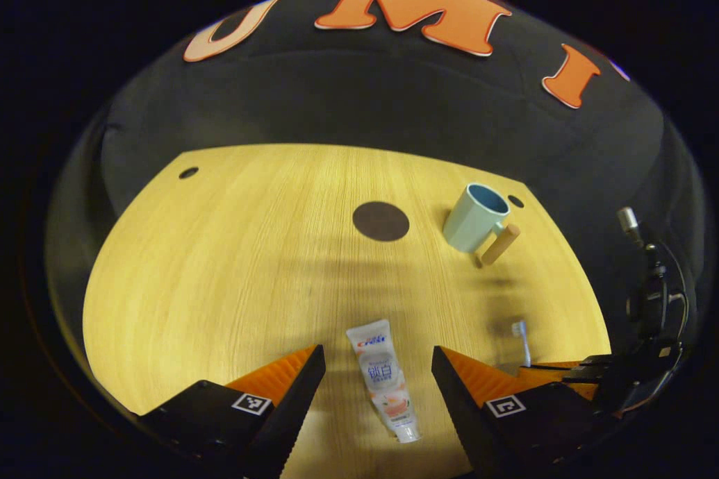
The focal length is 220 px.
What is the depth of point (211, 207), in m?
0.32
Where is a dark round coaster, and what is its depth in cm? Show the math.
Position in the image: (379, 219)
Endpoints: (353, 221), (408, 221)
Span in the image = 408 - 353 = 55 px
True span ≈ 9.5 cm
Depth = focal length * true span / span in the image = 220 * 9.5 / 55 = 38.0 cm
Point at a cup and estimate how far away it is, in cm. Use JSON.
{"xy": [481, 210], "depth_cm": 28.8}
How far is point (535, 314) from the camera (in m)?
0.30
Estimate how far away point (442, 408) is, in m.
0.20
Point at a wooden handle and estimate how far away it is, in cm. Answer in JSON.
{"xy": [503, 241], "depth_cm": 29.1}
